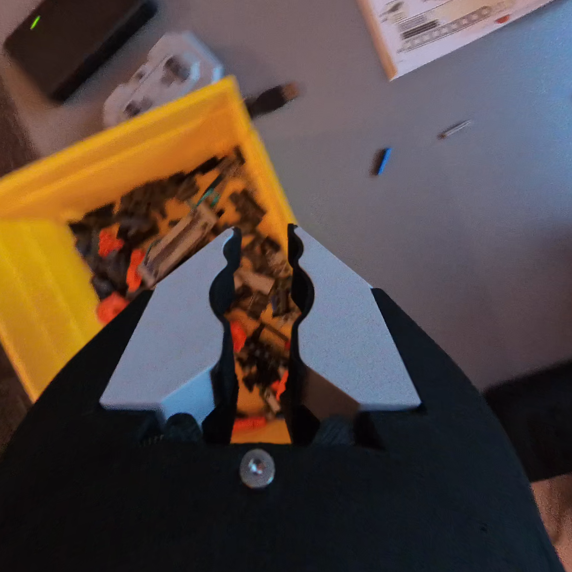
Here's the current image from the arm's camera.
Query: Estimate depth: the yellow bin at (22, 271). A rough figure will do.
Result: around 22cm
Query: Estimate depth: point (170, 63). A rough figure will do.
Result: around 22cm
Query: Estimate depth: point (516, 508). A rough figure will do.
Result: around 6cm
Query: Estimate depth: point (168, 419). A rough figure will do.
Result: around 6cm
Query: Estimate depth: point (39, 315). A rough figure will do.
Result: around 22cm
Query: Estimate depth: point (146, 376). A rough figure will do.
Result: around 7cm
